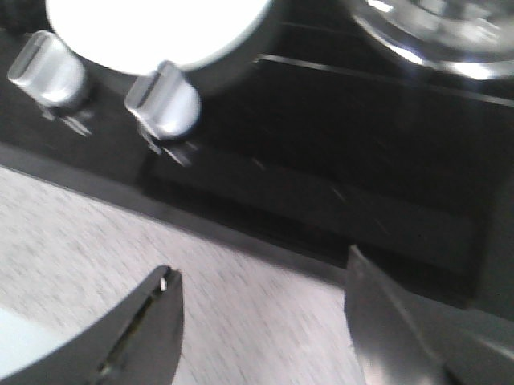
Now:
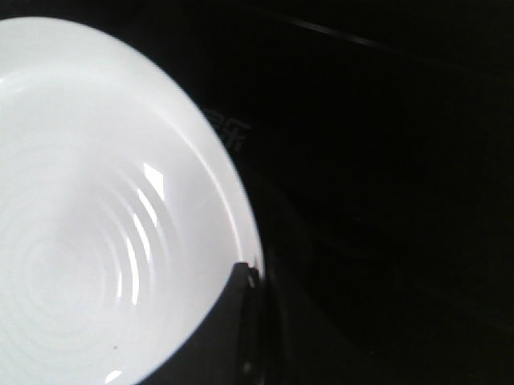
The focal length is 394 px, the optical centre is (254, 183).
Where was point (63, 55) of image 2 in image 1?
out of view
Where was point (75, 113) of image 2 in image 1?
out of view
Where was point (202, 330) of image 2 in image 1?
on the gripper
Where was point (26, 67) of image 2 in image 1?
out of view
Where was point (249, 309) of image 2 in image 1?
on the gripper
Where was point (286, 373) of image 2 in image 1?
on the gripper
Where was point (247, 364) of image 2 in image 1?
on the gripper
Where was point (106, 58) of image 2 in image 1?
out of view
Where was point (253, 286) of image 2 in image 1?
on the gripper
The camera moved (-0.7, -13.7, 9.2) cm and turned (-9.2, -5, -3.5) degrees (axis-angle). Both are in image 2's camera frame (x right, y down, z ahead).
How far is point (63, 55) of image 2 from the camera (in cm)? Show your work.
Match in image 1: out of view, so can't triangulate
Depth ≈ 14.4 cm
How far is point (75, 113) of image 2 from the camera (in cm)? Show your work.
Match in image 1: out of view, so can't triangulate
Depth ≈ 14.7 cm
